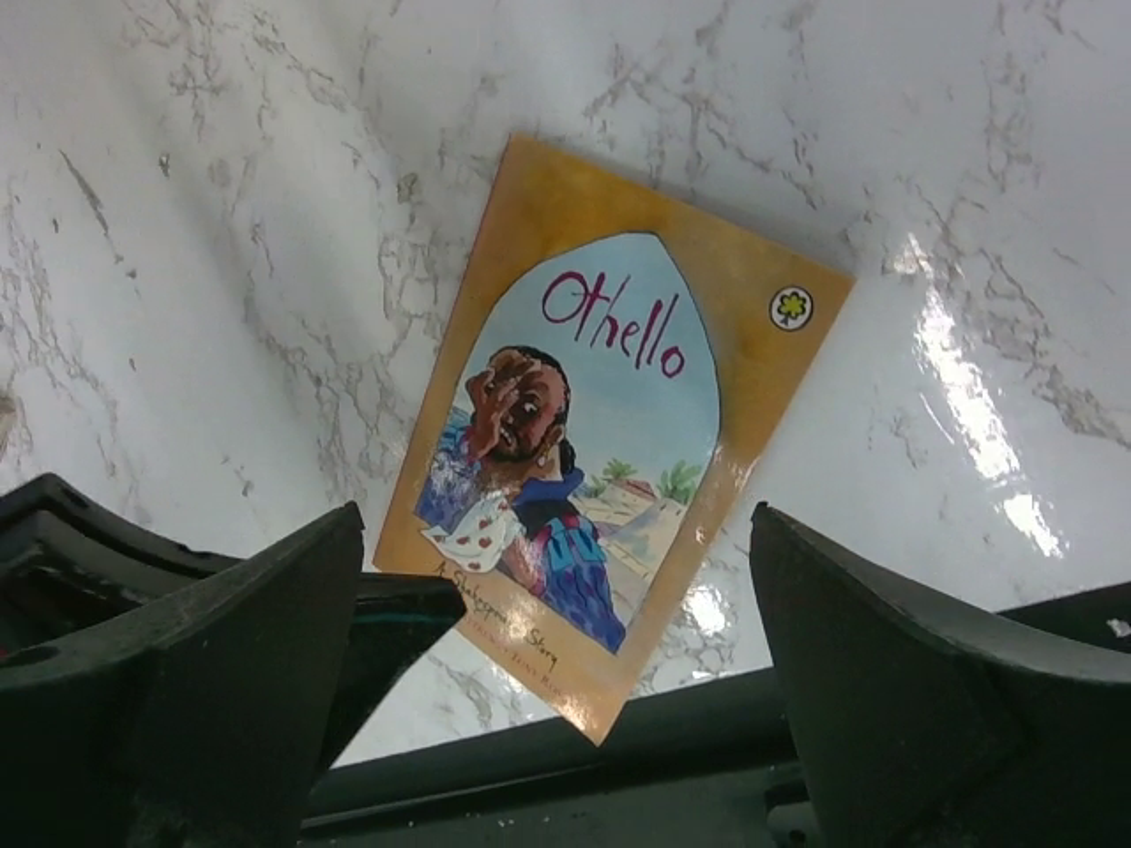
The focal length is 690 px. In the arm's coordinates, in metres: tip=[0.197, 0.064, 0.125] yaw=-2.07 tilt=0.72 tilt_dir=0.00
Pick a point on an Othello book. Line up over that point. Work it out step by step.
Othello book: at (584, 444)
Going straight down, the gripper lands at: (668, 418)
Error right in the picture ≈ -0.034 m
Error up in the picture ≈ -0.014 m
Picture right, in the arm's axes = (cos(yaw), sin(yaw)) = (cos(-2.07), sin(-2.07)) = (-0.479, -0.878)
Picture up, in the arm's axes = (-sin(yaw), cos(yaw)) = (0.878, -0.479)
Move = error right × picture right + error up × picture up = -0.034 × (-0.479, -0.878) + (-0.014) × (0.878, -0.479) = (0.004, 0.037) m
Goal = tip + move = (0.197, 0.064) + (0.004, 0.037) = (0.201, 0.101) m
Distance to move = √(0.004² + 0.037²) = 0.037 m
Lined up to begin with (within 0.02 m)? 0.037 ≥ 0.02, so no
